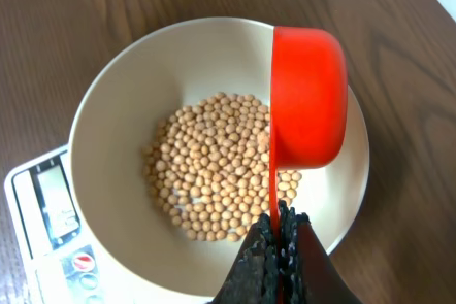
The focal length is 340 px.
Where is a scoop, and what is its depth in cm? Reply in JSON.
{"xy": [308, 71], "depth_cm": 10.7}
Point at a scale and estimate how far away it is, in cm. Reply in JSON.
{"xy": [72, 275], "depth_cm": 22.9}
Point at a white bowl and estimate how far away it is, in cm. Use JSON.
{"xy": [203, 57], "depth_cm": 23.9}
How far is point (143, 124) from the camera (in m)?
0.236
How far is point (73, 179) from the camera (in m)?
0.171
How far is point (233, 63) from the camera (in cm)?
24.7
